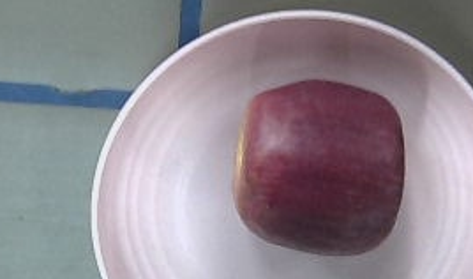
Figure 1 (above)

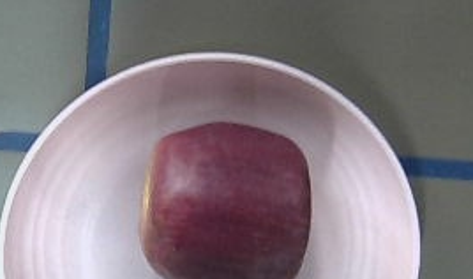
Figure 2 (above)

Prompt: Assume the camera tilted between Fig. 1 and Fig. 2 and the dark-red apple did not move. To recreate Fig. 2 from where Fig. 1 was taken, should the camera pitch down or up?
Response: up

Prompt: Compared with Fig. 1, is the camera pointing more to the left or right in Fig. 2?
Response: right

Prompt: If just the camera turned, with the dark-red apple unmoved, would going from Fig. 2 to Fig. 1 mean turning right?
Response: no

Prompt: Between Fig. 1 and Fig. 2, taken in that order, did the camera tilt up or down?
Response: up

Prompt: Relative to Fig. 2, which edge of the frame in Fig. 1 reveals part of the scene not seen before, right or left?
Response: left

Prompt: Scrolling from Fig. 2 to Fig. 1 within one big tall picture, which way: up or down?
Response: down

